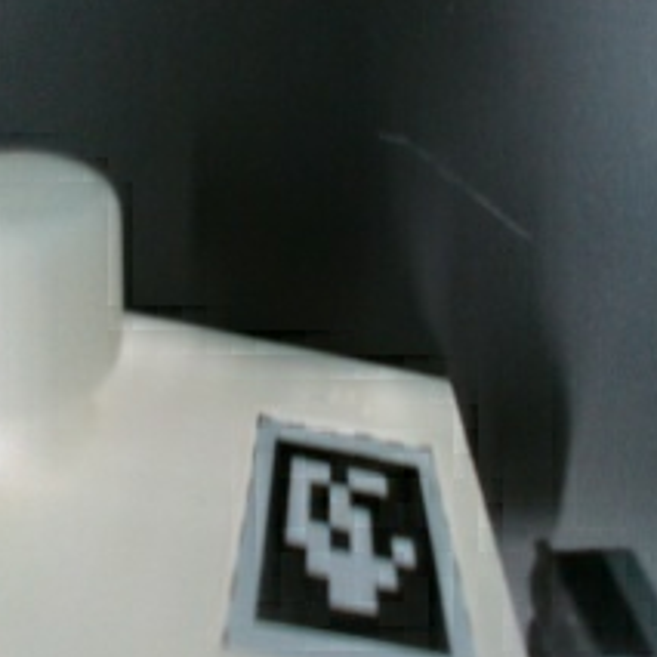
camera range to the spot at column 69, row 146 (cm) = 7.8
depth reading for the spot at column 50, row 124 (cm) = 7.8
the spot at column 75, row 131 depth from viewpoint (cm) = 7.8
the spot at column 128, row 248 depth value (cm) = 8.2
